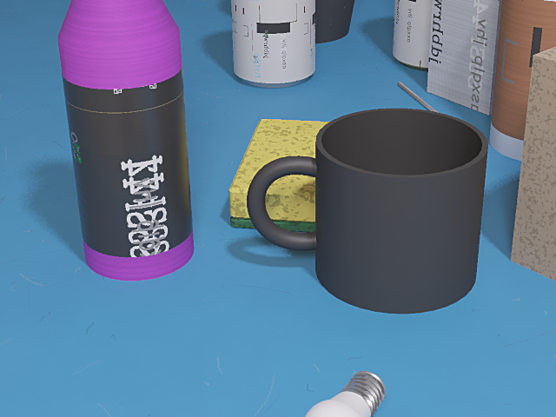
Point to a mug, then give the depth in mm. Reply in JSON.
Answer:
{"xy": [388, 216], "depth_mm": 477}

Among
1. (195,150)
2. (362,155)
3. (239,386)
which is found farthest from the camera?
(195,150)

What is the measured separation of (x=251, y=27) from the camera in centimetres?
76.7

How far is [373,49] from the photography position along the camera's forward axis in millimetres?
871

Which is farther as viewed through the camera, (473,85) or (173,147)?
(473,85)

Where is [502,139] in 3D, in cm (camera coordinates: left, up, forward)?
(-15.3, 4.7, 66.8)

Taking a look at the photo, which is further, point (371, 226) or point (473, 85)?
point (473, 85)

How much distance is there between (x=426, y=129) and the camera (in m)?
0.542

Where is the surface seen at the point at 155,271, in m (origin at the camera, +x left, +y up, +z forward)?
(0.067, -0.034, 0.535)

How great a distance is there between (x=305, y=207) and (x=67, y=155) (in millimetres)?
201

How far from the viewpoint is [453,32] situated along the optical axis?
73.4cm

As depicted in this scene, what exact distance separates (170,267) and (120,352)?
0.075 metres

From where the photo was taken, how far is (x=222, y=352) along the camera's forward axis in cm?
47.6

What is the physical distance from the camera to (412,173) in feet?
1.828

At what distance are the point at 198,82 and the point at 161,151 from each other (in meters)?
0.309

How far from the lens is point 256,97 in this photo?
77.3 centimetres

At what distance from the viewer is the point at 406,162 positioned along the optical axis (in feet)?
1.821

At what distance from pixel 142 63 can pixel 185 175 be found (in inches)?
2.95
